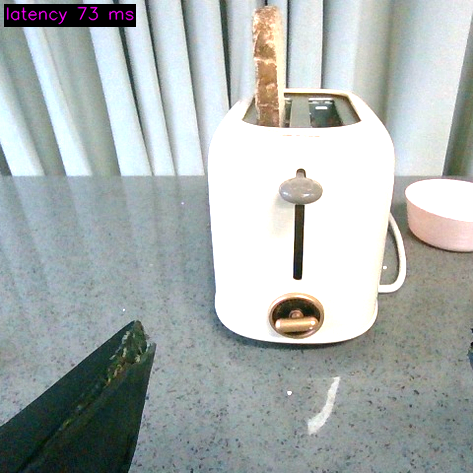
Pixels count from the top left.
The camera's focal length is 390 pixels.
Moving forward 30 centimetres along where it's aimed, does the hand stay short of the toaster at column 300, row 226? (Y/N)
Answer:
N.
